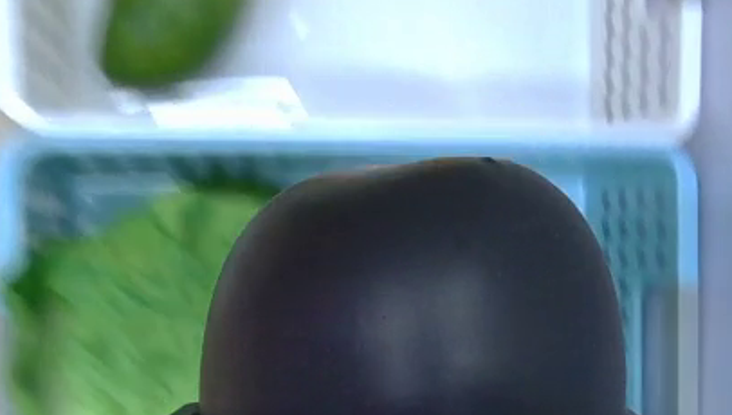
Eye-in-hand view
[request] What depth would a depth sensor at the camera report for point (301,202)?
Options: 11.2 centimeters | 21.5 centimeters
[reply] 11.2 centimeters
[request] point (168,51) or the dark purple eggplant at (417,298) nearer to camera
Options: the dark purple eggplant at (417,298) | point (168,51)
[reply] the dark purple eggplant at (417,298)
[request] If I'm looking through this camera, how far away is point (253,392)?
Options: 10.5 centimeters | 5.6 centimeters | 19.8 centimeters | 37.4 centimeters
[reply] 10.5 centimeters
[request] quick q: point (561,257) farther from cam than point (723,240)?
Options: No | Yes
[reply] No
